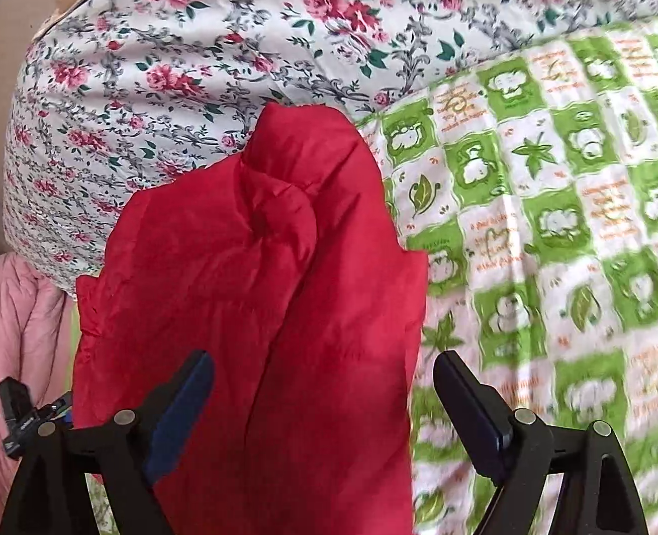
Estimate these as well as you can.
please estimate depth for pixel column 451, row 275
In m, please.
Roughly 0.169 meters.
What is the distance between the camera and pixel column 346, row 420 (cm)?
Roughly 11.0 centimeters.
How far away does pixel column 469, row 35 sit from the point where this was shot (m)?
Roughly 0.158 meters.
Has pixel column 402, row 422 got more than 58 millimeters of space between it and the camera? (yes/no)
Yes.
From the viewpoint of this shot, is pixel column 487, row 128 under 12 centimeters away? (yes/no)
No.
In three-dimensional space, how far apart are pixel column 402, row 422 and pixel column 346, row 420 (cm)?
Roughly 2.3 centimeters.
